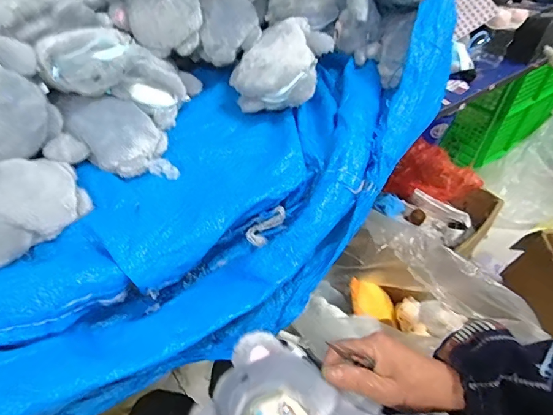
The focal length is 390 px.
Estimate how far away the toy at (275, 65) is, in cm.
60.1
